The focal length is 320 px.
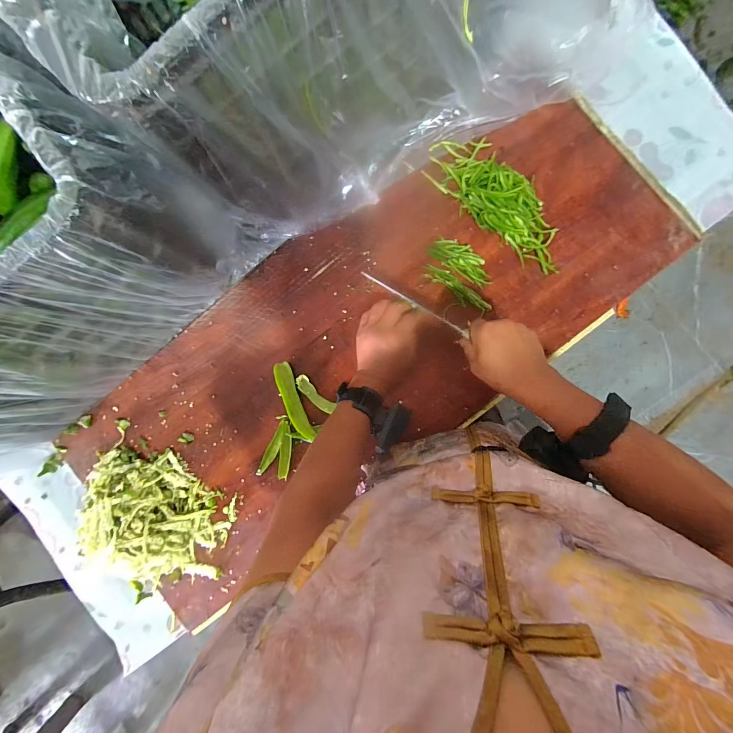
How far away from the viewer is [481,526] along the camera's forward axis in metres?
0.237

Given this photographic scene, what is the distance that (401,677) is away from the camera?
15.5 cm

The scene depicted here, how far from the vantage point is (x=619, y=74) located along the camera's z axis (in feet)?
1.564

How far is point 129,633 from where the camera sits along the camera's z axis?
512 millimetres

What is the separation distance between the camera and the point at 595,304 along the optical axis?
473 millimetres

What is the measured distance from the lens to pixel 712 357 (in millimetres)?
1134

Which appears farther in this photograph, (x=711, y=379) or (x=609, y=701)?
(x=711, y=379)

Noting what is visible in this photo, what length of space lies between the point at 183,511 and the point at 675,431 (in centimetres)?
152.3

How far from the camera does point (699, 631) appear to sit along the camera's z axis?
0.489 ft

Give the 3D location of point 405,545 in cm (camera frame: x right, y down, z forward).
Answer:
(2.7, 12.6, 22.4)

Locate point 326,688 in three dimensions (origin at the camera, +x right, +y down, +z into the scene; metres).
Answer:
(-0.021, 0.166, 0.164)

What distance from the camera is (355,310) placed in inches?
19.62

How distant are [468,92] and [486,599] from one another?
546 mm

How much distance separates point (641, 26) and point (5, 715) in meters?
2.556

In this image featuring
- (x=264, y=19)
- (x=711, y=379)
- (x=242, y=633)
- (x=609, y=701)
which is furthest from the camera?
(x=711, y=379)

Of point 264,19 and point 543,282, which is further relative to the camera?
point 543,282

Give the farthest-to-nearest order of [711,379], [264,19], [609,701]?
1. [711,379]
2. [264,19]
3. [609,701]

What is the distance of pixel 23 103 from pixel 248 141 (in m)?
0.173

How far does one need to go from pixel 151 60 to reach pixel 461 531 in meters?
0.410

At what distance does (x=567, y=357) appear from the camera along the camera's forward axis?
3.917 feet

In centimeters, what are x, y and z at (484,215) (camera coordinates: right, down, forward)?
(17.8, -22.8, 48.1)

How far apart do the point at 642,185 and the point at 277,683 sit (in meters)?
0.692
